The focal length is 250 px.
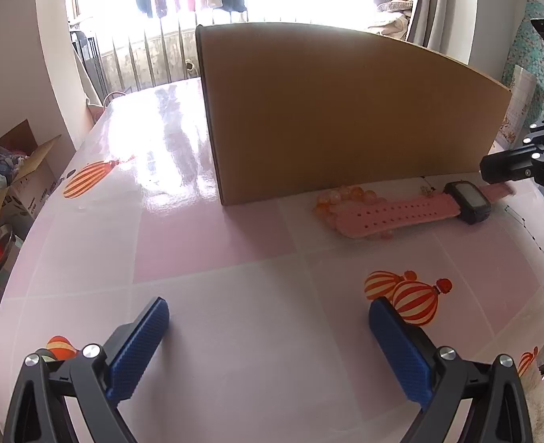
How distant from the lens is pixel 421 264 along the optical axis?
0.433ft

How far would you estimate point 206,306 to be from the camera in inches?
4.53

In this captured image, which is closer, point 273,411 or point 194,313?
point 273,411

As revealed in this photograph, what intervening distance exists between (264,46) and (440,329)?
6.70 inches

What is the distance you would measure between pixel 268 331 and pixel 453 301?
0.112 metres

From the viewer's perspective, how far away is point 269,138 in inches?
5.29

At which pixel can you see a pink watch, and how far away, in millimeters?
(417, 208), 151 millimeters

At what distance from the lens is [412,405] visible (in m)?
0.076

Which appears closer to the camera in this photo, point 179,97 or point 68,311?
point 68,311

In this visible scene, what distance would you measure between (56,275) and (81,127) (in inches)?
41.16

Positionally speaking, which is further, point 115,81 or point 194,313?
point 115,81

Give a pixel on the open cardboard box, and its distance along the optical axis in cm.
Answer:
[337, 108], 12.8 cm

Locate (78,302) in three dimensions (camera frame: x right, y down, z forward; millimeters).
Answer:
(-119, 48, 109)

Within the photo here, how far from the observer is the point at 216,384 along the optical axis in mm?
88

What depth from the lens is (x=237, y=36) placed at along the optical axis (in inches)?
3.48

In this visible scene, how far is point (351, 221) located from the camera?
0.145 metres

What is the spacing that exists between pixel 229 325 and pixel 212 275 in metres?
0.031

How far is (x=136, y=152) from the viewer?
8.99 inches

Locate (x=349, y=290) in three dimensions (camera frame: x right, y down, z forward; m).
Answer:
(0.041, 0.036, 0.122)

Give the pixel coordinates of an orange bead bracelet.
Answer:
[345,198]

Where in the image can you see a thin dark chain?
(521, 219)
